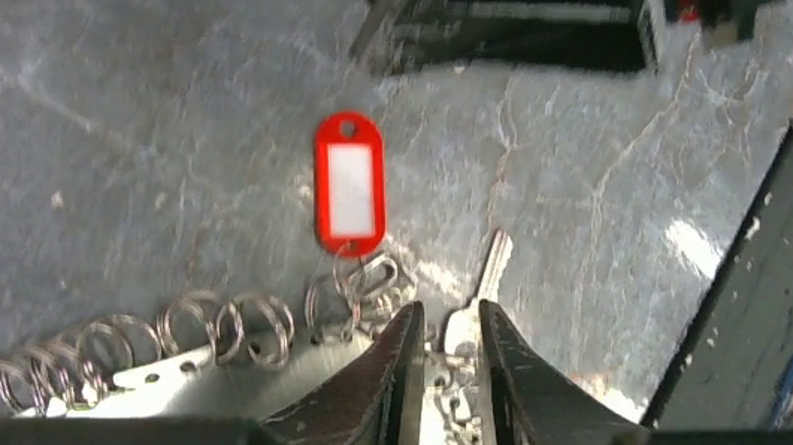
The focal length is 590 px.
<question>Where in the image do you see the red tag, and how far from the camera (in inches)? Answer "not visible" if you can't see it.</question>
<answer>(348, 181), 7.7 inches</answer>
